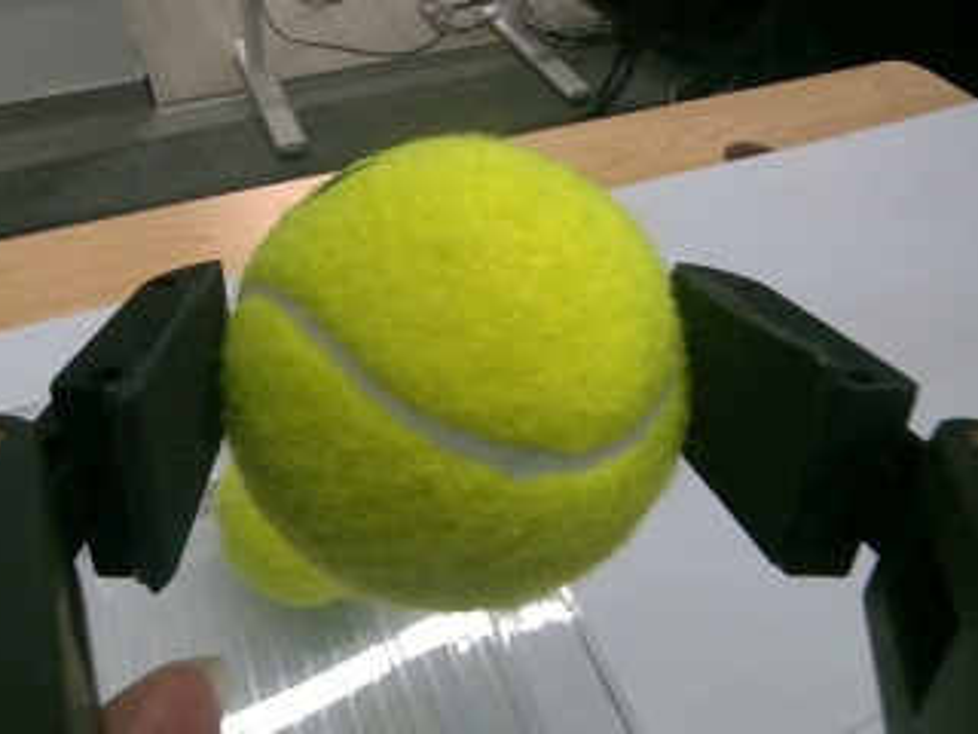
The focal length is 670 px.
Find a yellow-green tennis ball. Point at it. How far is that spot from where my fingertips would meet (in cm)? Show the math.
Where the fingertips would meet: pixel (432, 338), depth ≈ 10.8 cm
Yellow-green tennis ball: pixel (453, 362), depth ≈ 8.1 cm
Forward = object depth − fingertip depth = 8.1 − 10.8 = -2.7 cm
Right of the fingertips ≈ 0.1 cm
Down from the fingertips ≈ 0.4 cm
Straight-line distance = √(forward² + right² + down²) = √((-2.7)² + 0.1² + 0.4²) = 2.7 cm
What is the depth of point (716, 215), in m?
0.421
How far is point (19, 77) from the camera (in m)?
1.565
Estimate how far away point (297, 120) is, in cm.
168.6
